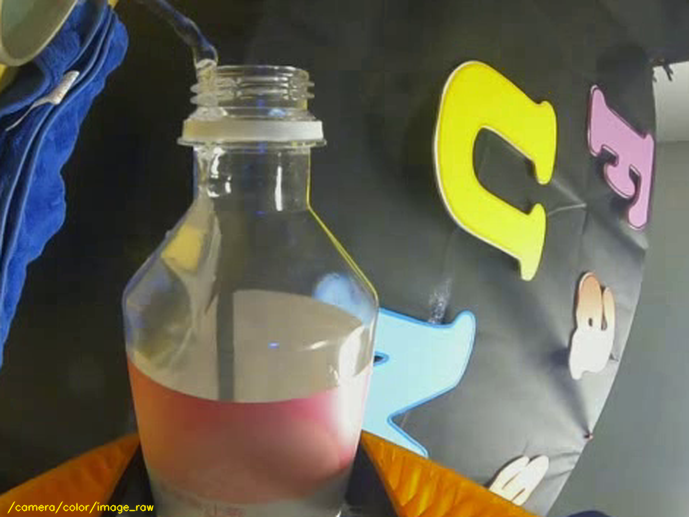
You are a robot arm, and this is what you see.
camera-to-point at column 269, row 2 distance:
46.4 cm
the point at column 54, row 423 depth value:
40.5 cm
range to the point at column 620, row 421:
110.6 cm
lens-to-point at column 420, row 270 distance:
63.6 cm
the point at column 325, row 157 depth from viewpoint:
55.0 cm
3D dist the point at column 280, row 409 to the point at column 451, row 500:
5.3 cm
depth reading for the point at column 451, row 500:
9.9 cm
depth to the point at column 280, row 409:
9.0 cm
